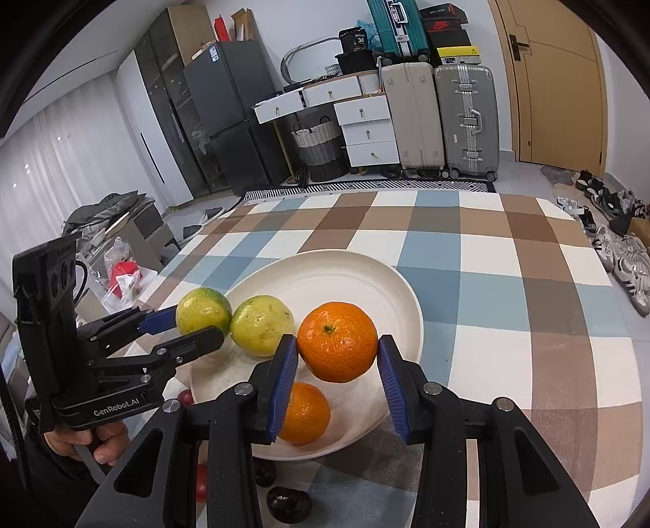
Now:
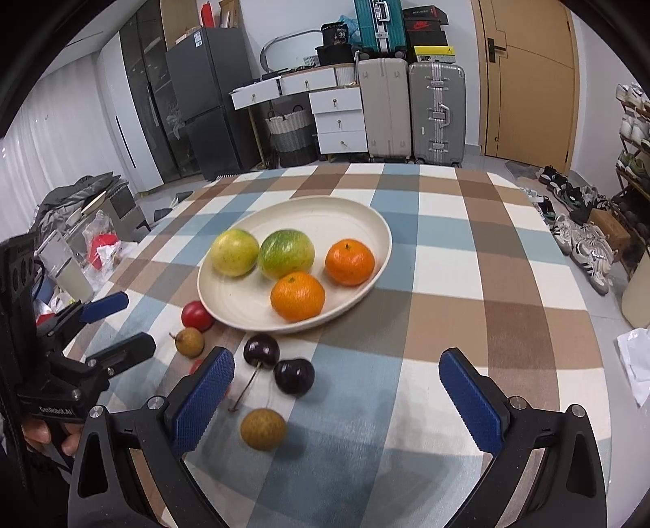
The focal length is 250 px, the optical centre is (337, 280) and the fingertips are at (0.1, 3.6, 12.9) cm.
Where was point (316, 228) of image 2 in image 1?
[332, 292]
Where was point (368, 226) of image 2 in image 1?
[393, 296]
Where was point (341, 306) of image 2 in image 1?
[355, 429]
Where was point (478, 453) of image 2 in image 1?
out of view
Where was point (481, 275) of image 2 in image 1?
[533, 369]
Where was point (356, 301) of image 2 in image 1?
[371, 423]
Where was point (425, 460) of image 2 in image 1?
out of view
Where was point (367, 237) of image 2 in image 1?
[393, 312]
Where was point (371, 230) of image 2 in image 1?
[397, 301]
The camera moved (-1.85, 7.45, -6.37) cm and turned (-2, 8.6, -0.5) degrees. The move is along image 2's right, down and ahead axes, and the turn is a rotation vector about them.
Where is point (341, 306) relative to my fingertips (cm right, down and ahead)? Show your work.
Same point in image 1: (355, 429)
Lens distortion: too large to triangulate
Depth ≈ 19.8 cm
Right of the camera = (x − centre x) × depth ÷ focal length = (341 − 337) × 19.8 ÷ 250 = 0.3 cm
Down from the camera = (y − centre y) × depth ÷ focal length = (306 − 280) × 19.8 ÷ 250 = 2.1 cm
Offset = (right, down, depth) − fingertips = (0.3, 2.1, 19.8) − (0.1, 3.6, 12.9) = (0.2, -1.5, 6.9) cm
Would closing now pinch that exact spot? no
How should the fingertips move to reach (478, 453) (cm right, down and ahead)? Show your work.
Same point in image 1: out of view, so can't triangulate
Depth ≈ 12.4 cm
Right of the camera ≈ 10.1 cm
Down from the camera ≈ 12.3 cm
Offset = (right, down, depth) − fingertips = (10.1, 12.3, 12.4) − (0.1, 3.6, 12.9) = (10.0, 8.7, -0.5) cm
Would closing now pinch that exact spot? no
